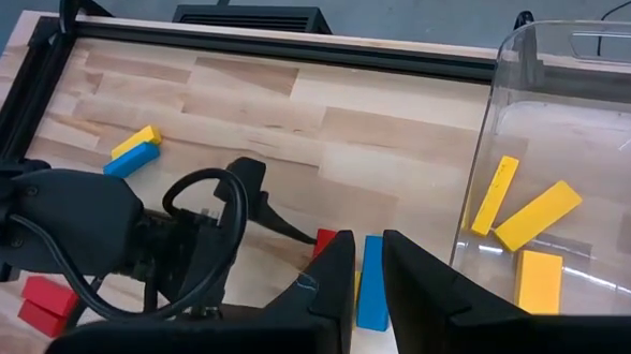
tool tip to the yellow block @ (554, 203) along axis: 18.9 centimetres
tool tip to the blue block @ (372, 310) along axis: 17.9 centimetres
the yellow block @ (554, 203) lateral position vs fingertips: 17.8 centimetres to the right
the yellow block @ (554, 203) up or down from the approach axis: down
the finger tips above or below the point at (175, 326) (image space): above
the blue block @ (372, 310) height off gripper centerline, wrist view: 17.4 centimetres down
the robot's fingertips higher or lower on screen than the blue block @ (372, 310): higher
